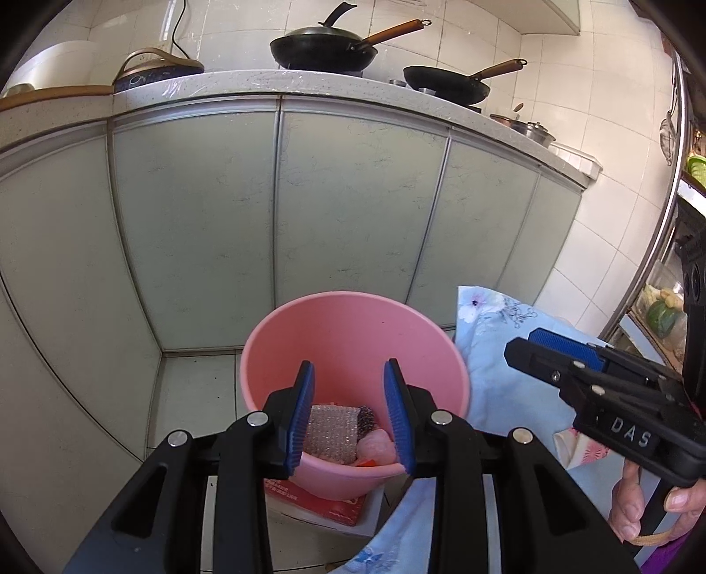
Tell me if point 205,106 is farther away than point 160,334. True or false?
false
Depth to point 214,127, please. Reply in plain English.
40.4 centimeters, roughly.
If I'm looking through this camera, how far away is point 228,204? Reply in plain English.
I'd estimate 51.5 centimeters.
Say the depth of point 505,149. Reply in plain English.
59.4 centimeters, roughly.
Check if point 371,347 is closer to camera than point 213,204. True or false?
true
